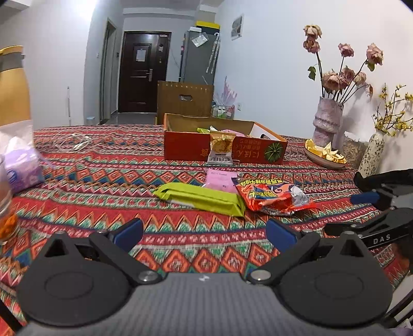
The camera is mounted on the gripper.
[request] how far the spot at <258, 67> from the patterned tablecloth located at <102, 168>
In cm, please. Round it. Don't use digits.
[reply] one hundred sixty-seven centimetres
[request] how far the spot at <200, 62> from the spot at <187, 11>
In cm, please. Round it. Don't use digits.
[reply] two hundred five centimetres
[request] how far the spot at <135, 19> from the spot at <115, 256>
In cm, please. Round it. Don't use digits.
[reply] five hundred seven centimetres
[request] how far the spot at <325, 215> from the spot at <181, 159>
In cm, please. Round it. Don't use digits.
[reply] thirty-three centimetres
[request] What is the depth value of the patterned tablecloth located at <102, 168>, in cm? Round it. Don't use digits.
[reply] thirty-seven centimetres
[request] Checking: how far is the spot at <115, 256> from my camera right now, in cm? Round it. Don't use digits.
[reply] seven centimetres
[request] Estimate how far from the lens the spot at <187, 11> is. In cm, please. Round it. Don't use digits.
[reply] three hundred twenty-seven centimetres
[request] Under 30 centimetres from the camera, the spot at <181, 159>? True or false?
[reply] false
